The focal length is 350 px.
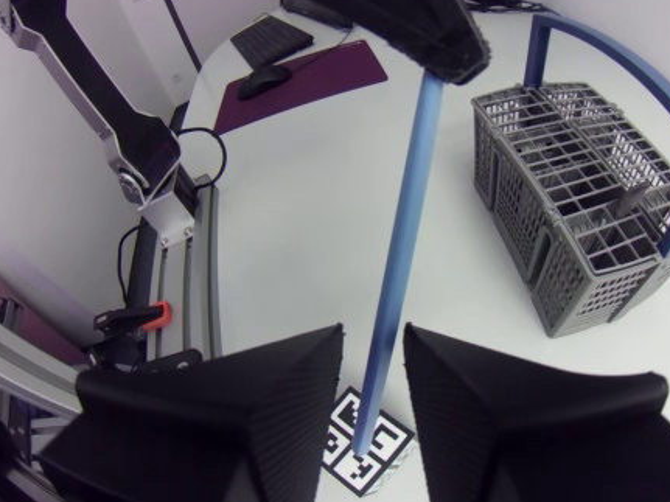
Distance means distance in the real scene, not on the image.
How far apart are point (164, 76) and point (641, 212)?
116.53 inches

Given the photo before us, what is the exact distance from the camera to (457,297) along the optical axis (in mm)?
321

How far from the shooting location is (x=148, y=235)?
1.688m

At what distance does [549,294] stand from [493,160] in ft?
0.443

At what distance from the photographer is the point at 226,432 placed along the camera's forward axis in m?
0.039

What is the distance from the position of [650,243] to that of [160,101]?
2.897m

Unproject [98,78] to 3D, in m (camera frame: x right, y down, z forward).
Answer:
(-0.273, -0.187, 0.297)

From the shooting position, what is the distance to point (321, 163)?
0.489 meters

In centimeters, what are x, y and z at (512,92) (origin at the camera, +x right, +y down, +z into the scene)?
(17.3, -15.9, 29.4)

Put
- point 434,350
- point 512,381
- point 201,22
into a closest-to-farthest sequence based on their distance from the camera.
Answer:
1. point 512,381
2. point 434,350
3. point 201,22

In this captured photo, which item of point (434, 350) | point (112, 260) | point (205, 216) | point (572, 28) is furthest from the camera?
point (112, 260)

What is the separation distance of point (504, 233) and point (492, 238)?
19 mm

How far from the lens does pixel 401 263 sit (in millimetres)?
115

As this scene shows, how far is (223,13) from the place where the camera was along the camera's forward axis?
209.5 cm

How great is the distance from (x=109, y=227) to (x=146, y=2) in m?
1.689

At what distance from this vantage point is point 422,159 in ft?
0.360

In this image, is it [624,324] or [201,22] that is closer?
[624,324]

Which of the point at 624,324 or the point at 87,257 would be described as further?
the point at 87,257

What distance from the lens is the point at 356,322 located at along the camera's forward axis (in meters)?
0.338

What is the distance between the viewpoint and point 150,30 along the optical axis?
78.34 inches

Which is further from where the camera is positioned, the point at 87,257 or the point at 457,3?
the point at 87,257

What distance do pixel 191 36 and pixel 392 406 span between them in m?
2.828

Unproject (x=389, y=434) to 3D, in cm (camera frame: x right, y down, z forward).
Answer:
(3.4, 12.5, 21.5)
